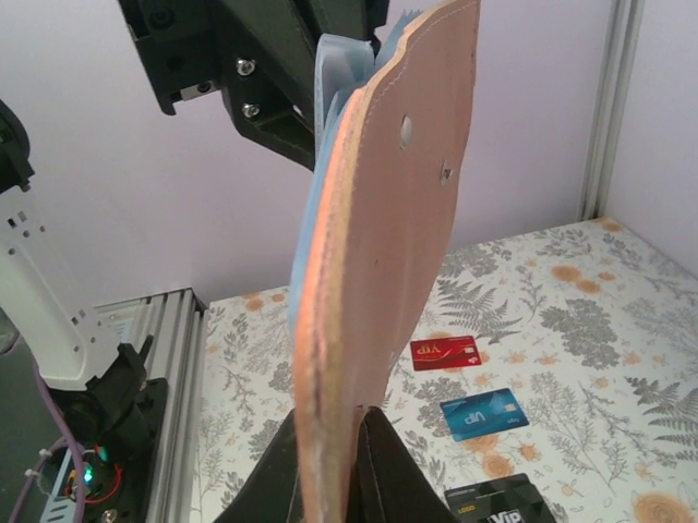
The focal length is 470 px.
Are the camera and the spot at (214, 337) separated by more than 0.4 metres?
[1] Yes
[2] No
1
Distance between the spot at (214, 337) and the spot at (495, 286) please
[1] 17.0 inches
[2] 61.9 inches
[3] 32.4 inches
1
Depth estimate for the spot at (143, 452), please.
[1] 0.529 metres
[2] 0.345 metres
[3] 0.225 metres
1
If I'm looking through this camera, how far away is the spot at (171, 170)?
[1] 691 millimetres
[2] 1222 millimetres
1
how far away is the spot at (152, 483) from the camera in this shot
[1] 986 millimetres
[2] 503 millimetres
2
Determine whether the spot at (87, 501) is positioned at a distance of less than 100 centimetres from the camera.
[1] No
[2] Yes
2
